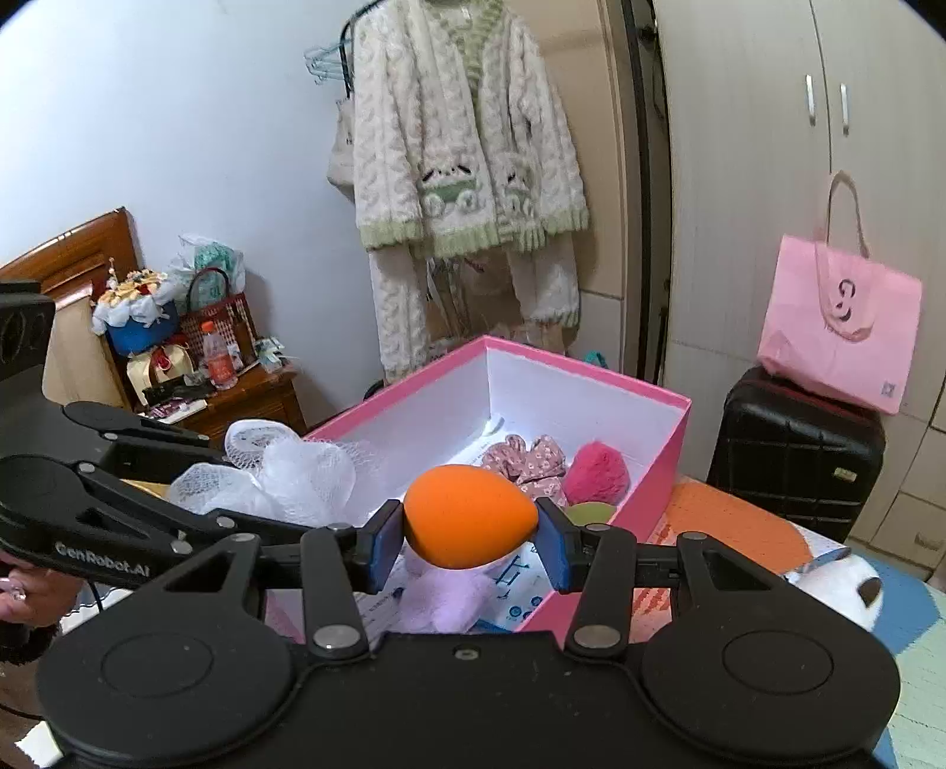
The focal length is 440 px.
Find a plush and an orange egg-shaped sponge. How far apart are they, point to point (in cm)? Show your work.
Plush: pixel (599, 476), depth ~ 33.0 cm
Orange egg-shaped sponge: pixel (467, 516), depth ~ 13.1 cm
Difference in the image plane ~ 10.5 cm
Depth difference = 33.0 - 13.1 = 19.9 cm
Distance = sqrt(difference in the image plane**2 + depth difference**2) = sqrt(10.5**2 + 19.9**2) = 22.5 cm
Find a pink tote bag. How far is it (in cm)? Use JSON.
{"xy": [822, 305], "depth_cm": 57.7}
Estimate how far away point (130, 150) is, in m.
0.800
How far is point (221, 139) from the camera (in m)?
0.966
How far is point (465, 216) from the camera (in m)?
0.846
